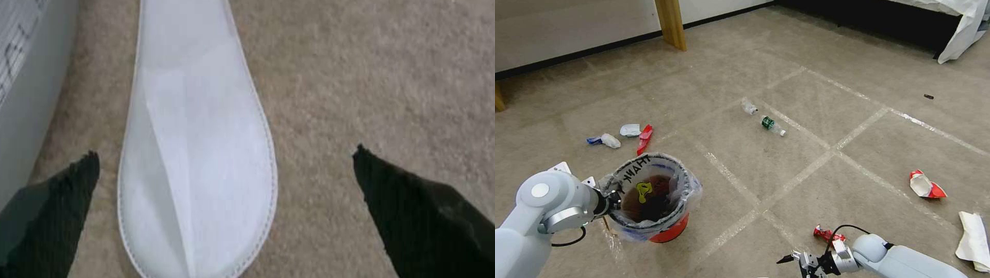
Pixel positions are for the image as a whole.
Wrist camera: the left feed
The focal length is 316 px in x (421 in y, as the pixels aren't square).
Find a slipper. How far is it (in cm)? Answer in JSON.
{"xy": [196, 144], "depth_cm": 21.3}
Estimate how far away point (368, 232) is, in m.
0.180
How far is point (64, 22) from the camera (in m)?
0.256
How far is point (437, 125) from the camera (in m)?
0.199
